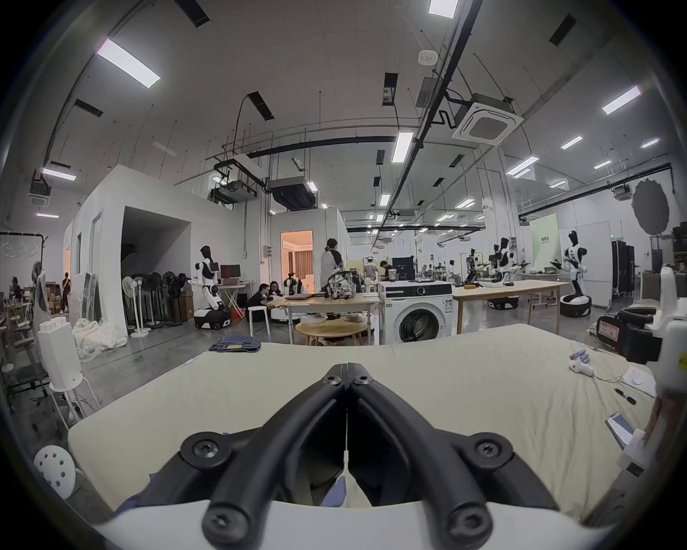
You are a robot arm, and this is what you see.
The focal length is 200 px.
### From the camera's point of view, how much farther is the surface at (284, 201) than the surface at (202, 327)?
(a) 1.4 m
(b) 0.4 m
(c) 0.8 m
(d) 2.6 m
d

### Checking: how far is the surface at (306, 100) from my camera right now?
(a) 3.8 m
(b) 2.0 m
a

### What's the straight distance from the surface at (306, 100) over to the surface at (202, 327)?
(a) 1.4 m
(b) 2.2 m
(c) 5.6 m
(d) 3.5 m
c

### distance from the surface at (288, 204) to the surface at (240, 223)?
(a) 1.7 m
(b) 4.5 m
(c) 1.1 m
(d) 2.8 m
a

